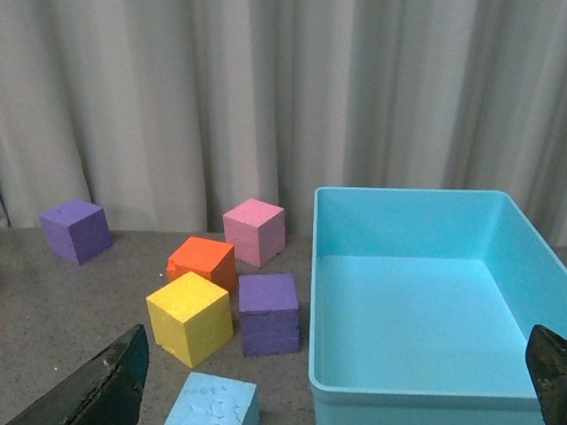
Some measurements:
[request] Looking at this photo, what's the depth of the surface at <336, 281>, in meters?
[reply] About 0.582 m.
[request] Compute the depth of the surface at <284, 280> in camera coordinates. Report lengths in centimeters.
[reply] About 48.5 cm.
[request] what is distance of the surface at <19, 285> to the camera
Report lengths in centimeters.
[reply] About 58.9 cm.
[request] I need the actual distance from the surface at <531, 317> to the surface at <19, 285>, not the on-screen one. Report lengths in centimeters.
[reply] About 61.4 cm.
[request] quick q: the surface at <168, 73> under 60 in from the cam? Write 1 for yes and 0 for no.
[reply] 1
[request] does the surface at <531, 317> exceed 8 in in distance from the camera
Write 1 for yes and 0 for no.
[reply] 1
